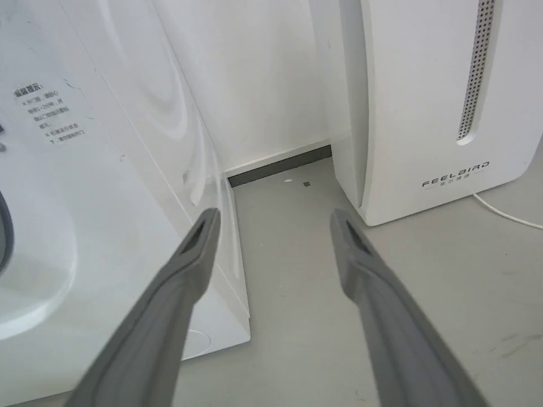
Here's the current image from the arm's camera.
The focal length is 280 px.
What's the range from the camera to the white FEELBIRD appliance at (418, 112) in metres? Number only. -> 0.445
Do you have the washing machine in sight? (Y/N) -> Y
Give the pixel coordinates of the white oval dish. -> Not in view
